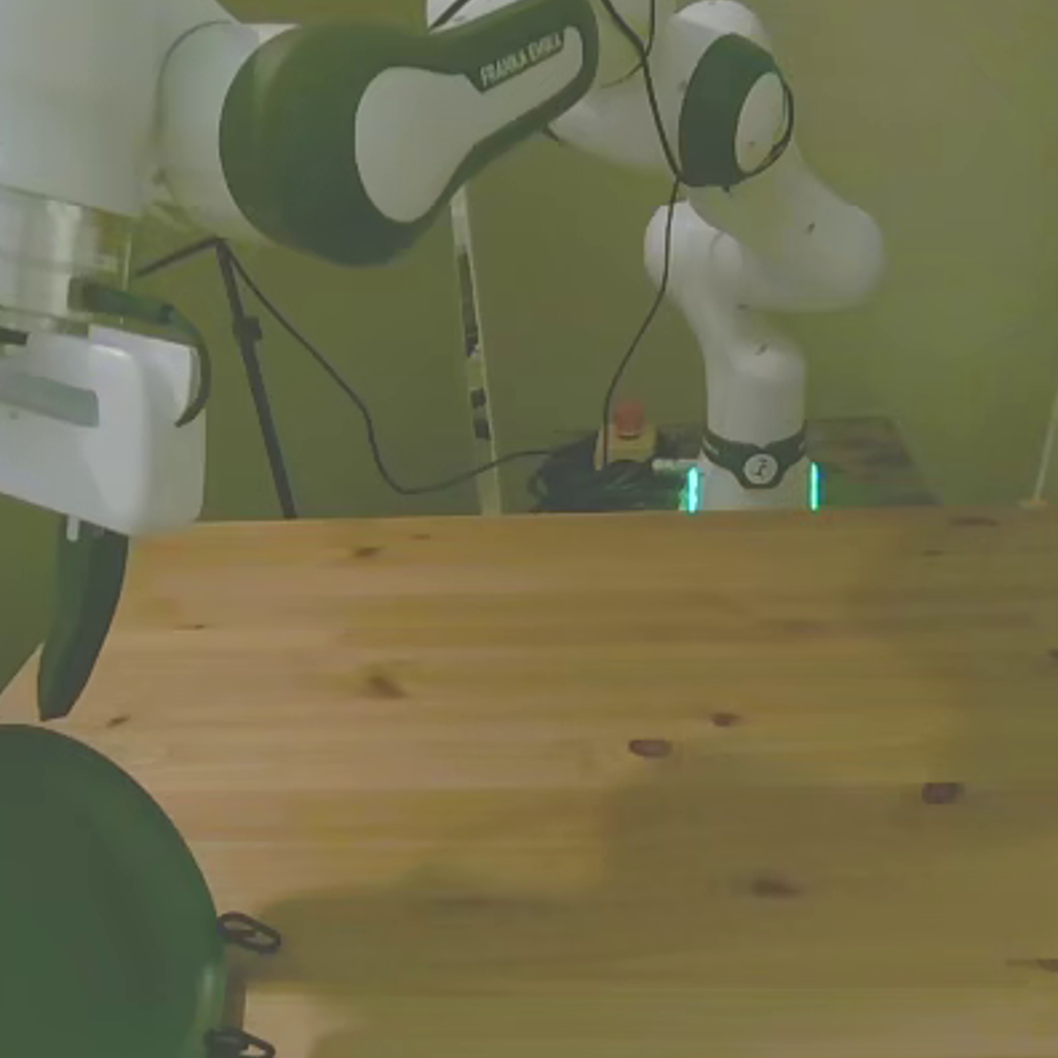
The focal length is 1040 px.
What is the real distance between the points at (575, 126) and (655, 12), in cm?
11.6
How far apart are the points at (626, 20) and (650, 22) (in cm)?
4.1
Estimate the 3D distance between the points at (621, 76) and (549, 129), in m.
0.09
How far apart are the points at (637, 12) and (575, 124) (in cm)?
12.8
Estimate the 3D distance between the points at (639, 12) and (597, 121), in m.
0.11
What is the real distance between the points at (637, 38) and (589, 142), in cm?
11.6
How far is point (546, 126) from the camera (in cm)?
80.5
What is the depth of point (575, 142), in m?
0.80
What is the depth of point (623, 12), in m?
0.65
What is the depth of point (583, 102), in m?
0.76
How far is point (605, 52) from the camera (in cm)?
65.2
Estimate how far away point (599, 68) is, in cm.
66.1
